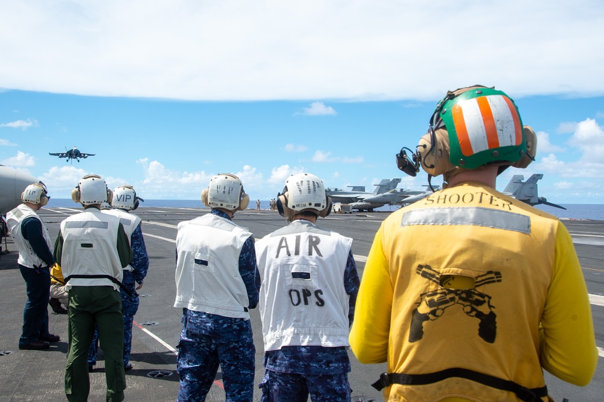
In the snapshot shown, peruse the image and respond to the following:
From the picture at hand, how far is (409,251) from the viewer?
175 cm

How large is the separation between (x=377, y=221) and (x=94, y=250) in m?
33.2

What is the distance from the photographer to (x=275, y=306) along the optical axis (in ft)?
10.0

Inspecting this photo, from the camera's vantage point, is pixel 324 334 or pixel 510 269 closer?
pixel 510 269

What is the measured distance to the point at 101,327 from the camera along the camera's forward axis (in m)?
4.34

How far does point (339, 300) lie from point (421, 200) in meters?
1.38

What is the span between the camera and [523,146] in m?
1.89

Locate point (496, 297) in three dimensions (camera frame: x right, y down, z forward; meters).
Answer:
(0.73, 0.36, 1.65)

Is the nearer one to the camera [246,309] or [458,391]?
[458,391]

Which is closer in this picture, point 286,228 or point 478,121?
point 478,121

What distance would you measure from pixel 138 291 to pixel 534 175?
5121cm

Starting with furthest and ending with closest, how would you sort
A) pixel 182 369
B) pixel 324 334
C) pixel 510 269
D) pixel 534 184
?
pixel 534 184
pixel 182 369
pixel 324 334
pixel 510 269

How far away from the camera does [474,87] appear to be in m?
2.08

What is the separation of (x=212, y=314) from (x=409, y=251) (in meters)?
2.21

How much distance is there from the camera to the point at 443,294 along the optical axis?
5.63 ft

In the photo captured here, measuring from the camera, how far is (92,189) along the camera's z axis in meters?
4.84

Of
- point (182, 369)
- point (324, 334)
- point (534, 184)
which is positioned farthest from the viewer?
point (534, 184)

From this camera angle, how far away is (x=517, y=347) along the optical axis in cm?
167

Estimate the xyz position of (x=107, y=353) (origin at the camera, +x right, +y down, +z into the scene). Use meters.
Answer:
(-1.88, 1.48, 4.26)

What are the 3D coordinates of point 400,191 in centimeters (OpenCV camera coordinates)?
(1282, -125, 5719)

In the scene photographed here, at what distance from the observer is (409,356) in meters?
1.77

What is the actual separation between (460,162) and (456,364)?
0.82 metres

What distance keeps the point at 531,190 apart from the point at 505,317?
55438mm
